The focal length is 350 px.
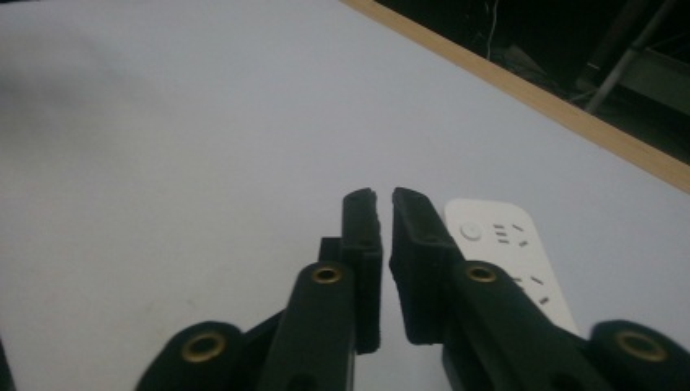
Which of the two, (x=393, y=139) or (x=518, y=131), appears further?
(x=518, y=131)

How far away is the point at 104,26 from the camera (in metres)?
0.426

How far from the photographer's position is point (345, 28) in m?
0.499

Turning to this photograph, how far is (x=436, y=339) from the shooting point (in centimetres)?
7.8

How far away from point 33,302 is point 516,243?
0.302 m

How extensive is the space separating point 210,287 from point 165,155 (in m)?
0.135

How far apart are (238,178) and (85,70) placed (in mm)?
228

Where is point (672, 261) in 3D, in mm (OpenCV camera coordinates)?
(263, 52, 280)

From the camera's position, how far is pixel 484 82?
0.440m

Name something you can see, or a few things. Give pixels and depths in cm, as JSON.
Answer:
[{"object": "strip", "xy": [508, 245], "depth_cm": 23.4}]

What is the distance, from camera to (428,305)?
0.077m

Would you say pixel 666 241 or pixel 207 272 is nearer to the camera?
pixel 207 272

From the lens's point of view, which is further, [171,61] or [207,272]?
[171,61]

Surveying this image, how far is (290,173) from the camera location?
301mm

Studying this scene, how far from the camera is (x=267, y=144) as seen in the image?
0.322 m

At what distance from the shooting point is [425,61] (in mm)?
460

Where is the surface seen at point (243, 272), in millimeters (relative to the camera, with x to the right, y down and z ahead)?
(-67, 51, 236)

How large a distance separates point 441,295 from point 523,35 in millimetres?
1646
